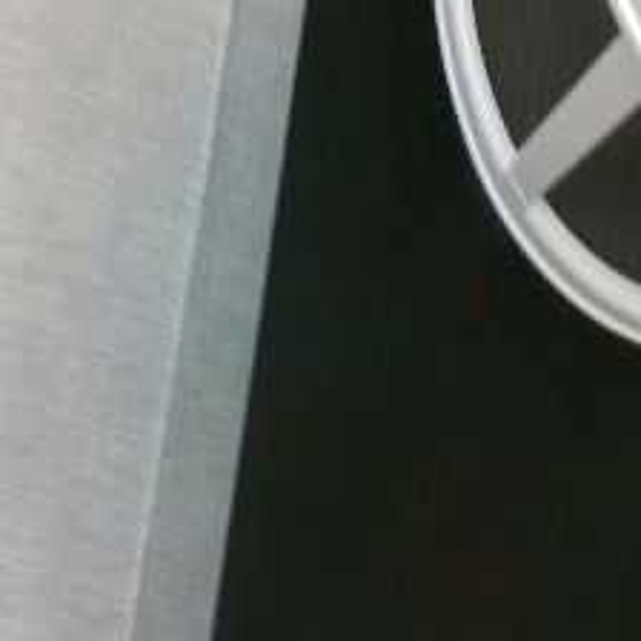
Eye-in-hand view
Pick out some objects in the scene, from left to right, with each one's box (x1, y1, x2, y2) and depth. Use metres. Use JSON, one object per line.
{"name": "light gray fabric", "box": [0, 0, 300, 641], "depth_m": 0.401}
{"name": "white round ring", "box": [435, 0, 641, 343], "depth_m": 0.400}

